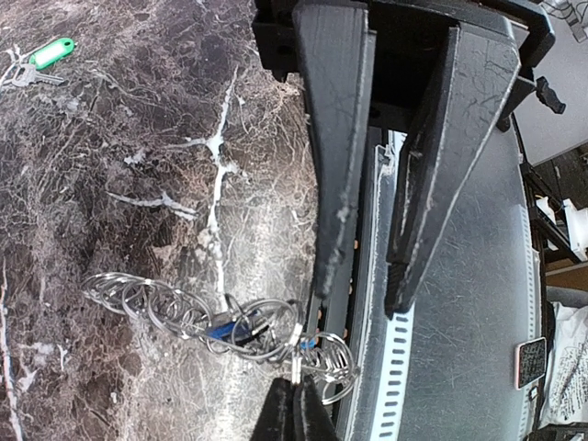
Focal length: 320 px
Question: Which of these is closer to the viewer: the spot at (x=220, y=295) or the spot at (x=462, y=289)?
A. the spot at (x=462, y=289) B. the spot at (x=220, y=295)
Answer: B.

Question: What's the camera's distance to the spot at (x=156, y=334)?
A. 298 millimeters B. 200 millimeters C. 134 millimeters
Answer: B.

Question: Guess how far the spot at (x=36, y=298) is from the lens.
A. 167 millimeters B. 306 millimeters
Answer: A.

